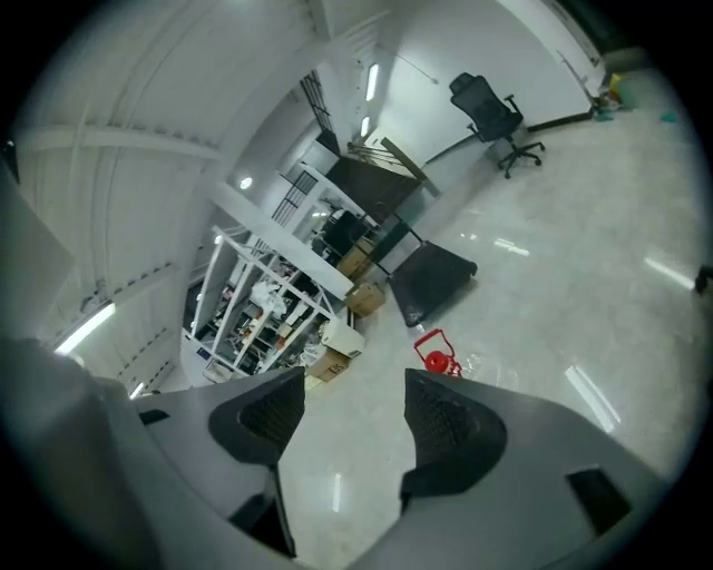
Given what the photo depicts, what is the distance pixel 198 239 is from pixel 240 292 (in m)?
1.409

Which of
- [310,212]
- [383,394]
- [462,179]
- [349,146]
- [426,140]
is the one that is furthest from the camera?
[310,212]

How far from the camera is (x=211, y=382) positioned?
3.790 meters

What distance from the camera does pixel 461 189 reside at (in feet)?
5.555

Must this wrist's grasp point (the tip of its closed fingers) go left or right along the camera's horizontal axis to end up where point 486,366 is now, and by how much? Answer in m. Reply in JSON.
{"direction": "right", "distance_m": 0.661}

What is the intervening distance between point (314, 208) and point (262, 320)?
6720mm

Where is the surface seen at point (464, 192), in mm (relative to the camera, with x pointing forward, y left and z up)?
(1698, -1354, 1165)

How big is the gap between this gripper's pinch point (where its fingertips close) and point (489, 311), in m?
1.081

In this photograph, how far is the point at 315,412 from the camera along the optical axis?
1503 millimetres

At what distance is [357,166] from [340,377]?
20.384 feet

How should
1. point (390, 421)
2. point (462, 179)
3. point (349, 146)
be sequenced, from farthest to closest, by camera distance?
1. point (349, 146)
2. point (462, 179)
3. point (390, 421)

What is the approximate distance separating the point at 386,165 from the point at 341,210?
7.017 feet

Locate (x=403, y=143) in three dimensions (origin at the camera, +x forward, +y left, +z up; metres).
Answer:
(4.133, -1.529, 4.405)

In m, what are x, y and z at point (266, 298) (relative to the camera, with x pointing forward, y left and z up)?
(1.649, 0.912, -0.130)

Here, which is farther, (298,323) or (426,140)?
(426,140)

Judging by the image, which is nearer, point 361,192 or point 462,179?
point 462,179

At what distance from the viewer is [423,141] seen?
3.465 meters

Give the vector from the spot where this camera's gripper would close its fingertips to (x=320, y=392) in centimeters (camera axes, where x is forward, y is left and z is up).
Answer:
(159.7, 37.2, -114.5)

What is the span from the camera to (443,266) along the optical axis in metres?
1.167

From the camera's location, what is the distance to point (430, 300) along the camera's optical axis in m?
1.083

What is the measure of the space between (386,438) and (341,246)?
321.6 centimetres

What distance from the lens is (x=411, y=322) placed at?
1.099m

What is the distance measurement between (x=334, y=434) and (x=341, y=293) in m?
1.516

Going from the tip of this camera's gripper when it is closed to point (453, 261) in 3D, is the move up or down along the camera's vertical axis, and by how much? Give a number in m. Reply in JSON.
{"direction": "up", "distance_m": 0.238}

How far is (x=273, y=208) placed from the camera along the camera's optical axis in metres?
7.093

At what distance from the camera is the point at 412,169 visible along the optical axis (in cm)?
306.4

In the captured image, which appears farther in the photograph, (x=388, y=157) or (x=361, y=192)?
(x=361, y=192)
